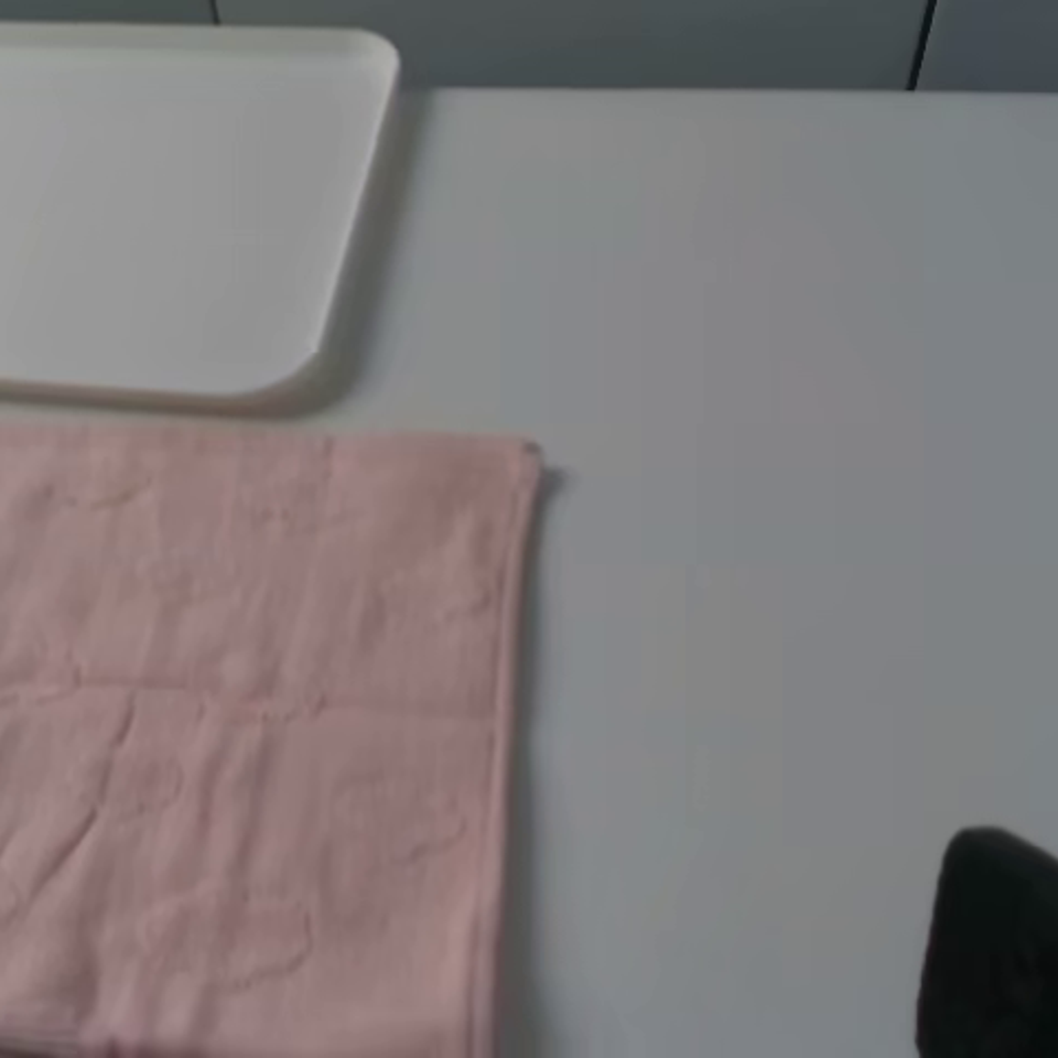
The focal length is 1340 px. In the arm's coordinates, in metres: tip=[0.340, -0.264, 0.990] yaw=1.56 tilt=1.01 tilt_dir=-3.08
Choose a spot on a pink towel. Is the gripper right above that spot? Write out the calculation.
Pink towel: pixel (186, 715)
Going straight down, the gripper lands: below the image
Gap right in the image: about -0.079 m
Gap up in the image: about 0.148 m
Image right, in the arm's axes = (cos(yaw), sin(yaw)) = (cos(1.56), sin(1.56)) = (0.011, 1.000)
Image up, in the arm's axes = (-sin(yaw), cos(yaw)) = (-1.000, 0.011)
Move = gap right * image right + gap up * image up = -0.079 * (0.011, 1.000) + 0.148 * (-1.000, 0.011) = (-0.149, -0.077) m
New position = tip + move = (0.340, -0.264) + (-0.149, -0.077) = (0.191, -0.341) m
Length of the move = sqrt((-0.149)^2 + (-0.077)^2) = 0.168 m
Lined up (within 0.02 m)? 0.168 >= 0.02, so no
